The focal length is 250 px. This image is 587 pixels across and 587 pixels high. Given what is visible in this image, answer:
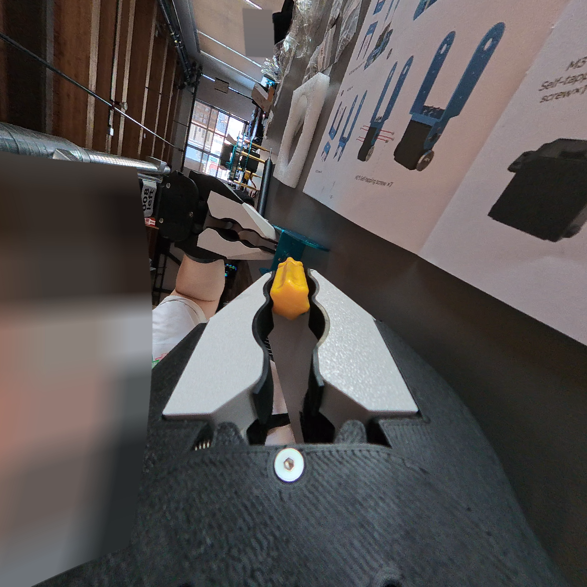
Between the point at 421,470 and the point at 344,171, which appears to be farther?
the point at 344,171

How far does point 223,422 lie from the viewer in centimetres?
6.4

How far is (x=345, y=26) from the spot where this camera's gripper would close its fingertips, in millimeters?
296

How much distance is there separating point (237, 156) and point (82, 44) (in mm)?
4549

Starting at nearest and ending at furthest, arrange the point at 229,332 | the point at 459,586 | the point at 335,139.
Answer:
the point at 459,586 < the point at 229,332 < the point at 335,139

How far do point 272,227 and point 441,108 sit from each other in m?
0.18

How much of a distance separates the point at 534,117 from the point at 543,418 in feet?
0.29

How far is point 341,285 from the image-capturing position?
16.3cm

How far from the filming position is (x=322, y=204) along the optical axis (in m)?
0.22

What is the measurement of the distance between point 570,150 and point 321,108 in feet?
0.89

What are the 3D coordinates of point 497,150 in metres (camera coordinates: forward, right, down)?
(0.085, 0.070, -0.049)

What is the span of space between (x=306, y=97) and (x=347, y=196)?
0.738 feet

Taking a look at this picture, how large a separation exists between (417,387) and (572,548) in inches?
1.62

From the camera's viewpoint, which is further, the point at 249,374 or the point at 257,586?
the point at 249,374

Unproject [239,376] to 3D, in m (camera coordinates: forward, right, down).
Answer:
(0.073, -0.016, 0.025)

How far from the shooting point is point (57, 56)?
3068 millimetres

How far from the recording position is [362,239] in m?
0.15

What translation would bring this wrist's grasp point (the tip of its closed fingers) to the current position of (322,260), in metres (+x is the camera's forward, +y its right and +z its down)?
(0.045, 0.025, -0.013)

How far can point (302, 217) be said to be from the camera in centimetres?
26.6

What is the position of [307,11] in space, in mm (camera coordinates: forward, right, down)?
(421, 24, -482)

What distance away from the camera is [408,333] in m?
0.10

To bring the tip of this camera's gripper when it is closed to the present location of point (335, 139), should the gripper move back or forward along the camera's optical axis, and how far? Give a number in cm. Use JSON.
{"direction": "forward", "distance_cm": 7.1}

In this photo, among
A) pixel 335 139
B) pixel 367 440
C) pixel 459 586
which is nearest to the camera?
pixel 459 586

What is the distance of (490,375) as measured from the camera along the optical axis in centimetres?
7.4

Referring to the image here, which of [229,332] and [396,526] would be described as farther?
[229,332]

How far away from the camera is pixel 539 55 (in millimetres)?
79

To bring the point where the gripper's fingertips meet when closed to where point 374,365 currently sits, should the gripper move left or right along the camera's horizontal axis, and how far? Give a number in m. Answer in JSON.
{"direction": "right", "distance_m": 0.027}
